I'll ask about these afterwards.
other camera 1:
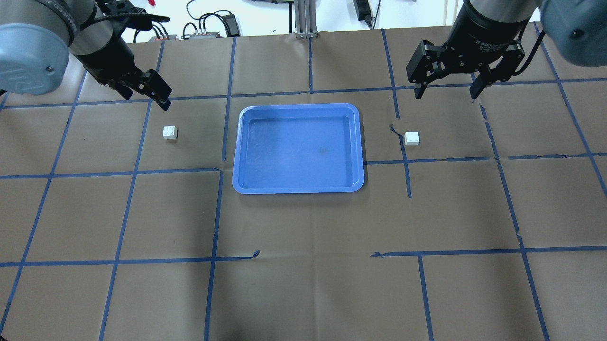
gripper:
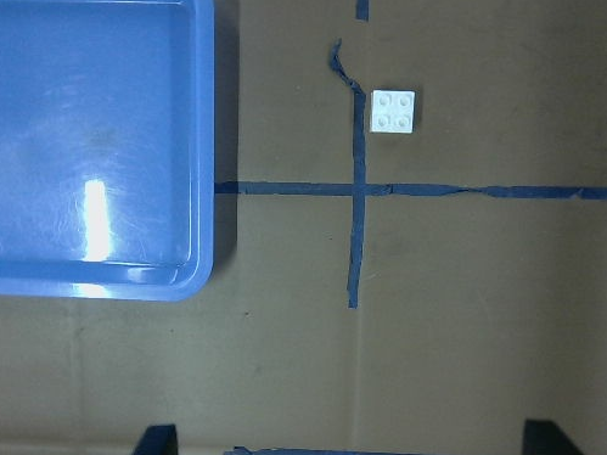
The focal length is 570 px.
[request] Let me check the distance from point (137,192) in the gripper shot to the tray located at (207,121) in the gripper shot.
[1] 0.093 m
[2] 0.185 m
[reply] [1]
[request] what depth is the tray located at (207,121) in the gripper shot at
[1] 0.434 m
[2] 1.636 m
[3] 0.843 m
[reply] [1]
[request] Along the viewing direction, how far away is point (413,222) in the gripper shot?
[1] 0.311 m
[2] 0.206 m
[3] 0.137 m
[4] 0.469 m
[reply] [4]
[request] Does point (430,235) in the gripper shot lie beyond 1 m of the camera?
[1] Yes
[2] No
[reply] [2]
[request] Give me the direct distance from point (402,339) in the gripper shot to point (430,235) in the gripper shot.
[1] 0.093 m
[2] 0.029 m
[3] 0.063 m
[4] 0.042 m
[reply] [1]
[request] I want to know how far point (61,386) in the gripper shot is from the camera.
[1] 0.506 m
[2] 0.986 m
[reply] [1]
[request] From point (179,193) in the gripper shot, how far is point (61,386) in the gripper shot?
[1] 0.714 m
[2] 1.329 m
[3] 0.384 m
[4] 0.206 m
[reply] [4]
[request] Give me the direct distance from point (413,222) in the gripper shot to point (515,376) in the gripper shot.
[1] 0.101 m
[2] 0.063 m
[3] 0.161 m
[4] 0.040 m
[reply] [3]
